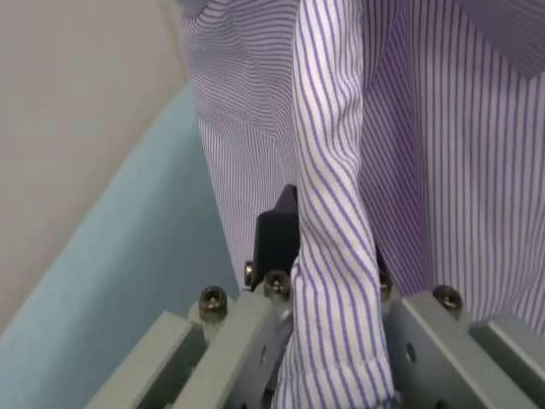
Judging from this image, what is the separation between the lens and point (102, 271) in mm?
473

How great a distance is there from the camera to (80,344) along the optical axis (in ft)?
1.39

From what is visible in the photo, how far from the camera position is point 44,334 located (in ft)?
1.31

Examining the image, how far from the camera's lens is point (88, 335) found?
0.43m

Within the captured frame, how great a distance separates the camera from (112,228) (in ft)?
1.67
